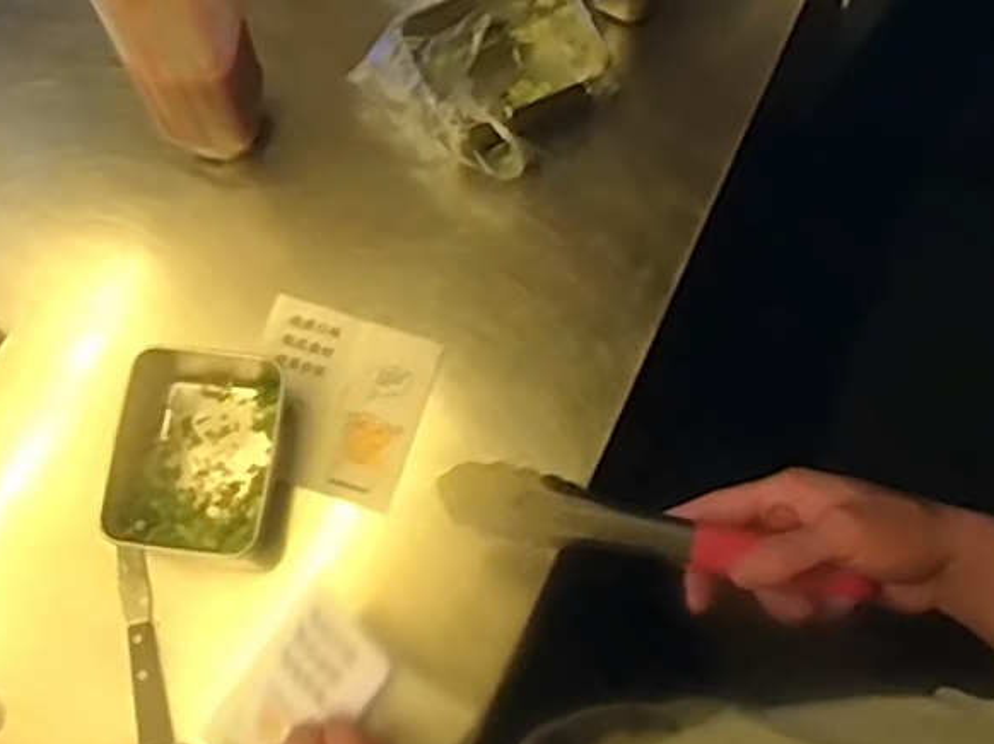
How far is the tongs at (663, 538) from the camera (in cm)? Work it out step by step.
Opposite edges: (437, 485), (875, 584)
Real span ≈ 23.7 cm
Span in pixels = √((875 - 437)² + (584 - 485)²) = 449 px
Focal length ≈ 1010 px
Distance from the camera = focal length × real span / span in pixels = 1010 × 23.7 / 449 = 53.3 cm
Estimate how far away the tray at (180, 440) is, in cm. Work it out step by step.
Opposite edges: (192, 349), (192, 556)
Real span ≈ 14.3 cm
Span in pixels = 556 - 349 = 207 px
Distance from the camera = focal length × real span / span in pixels = 1010 × 14.3 / 207 = 69.8 cm
